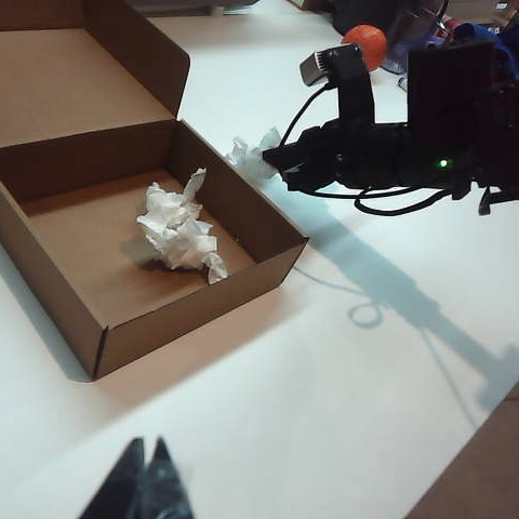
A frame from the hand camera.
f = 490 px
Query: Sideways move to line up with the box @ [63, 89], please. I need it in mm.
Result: left: 121 mm
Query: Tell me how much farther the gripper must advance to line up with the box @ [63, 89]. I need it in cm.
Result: around 42.3 cm
